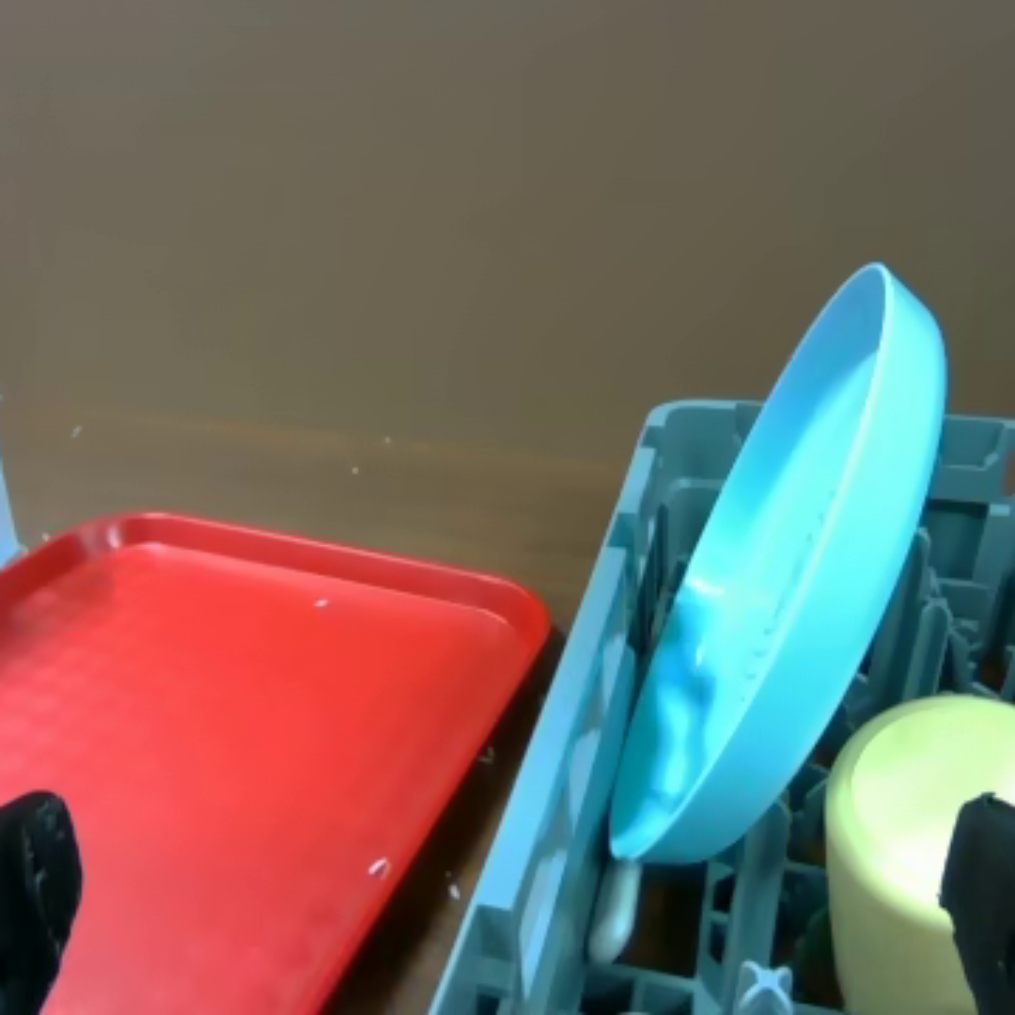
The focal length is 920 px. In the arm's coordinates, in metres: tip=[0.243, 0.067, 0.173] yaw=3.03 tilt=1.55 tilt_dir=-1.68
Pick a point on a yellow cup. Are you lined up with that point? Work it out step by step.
Yellow cup: at (900, 807)
Going straight down, the gripper lands: below the image
Offset right in the image ≈ 0.083 m
Offset up in the image ≈ 0.082 m
Image right, in the arm's axes = (cos(yaw), sin(yaw)) = (cos(3.03), sin(3.03)) = (-0.994, 0.111)
Image up, in the arm's axes = (-sin(yaw), cos(yaw)) = (-0.111, -0.994)
Move = offset right × image right + offset up × image up = 0.083 × (-0.994, 0.111) + 0.082 × (-0.111, -0.994) = (-0.092, -0.072) m
Target = tip + move = (0.243, 0.067) + (-0.092, -0.072) = (0.151, -0.005) m
Distance to move = √((-0.092)² + (-0.072)²) = 0.117 m
Lined up (within 0.02 m)? 0.117 ≥ 0.02, so no
